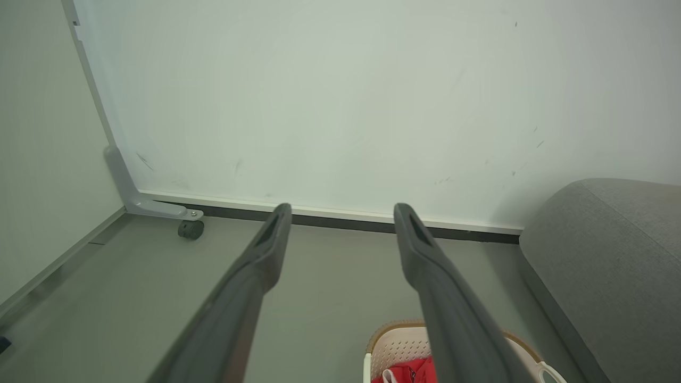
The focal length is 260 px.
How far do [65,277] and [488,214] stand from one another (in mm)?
1084

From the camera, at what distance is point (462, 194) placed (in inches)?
28.15

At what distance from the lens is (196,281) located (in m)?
0.583

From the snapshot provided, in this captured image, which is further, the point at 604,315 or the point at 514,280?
the point at 514,280

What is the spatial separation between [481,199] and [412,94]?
0.364m

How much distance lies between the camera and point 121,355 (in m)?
0.440

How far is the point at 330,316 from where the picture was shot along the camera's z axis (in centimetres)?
56.4

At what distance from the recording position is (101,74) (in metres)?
0.545

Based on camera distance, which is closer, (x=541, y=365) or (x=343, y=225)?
(x=541, y=365)

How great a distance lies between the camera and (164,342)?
466 mm

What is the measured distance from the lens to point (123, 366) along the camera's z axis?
0.428 metres

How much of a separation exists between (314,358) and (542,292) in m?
0.540

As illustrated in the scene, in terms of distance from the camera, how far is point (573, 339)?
19.24 inches

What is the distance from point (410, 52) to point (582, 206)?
48.2cm

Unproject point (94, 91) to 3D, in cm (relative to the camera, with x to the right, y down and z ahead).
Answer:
(-52.9, -23.5, 52.6)

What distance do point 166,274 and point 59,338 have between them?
20.9cm

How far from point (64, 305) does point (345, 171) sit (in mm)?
682

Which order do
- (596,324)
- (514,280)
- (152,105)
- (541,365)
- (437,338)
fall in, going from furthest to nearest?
(514,280), (152,105), (596,324), (541,365), (437,338)

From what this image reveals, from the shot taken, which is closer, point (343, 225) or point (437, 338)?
point (437, 338)

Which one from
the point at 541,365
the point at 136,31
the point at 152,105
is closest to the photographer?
the point at 541,365

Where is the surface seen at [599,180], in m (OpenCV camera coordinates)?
(0.567, -0.045, 0.533)

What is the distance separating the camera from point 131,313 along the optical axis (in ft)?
1.654

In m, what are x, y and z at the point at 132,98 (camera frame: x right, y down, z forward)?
(-0.490, -0.241, 0.587)
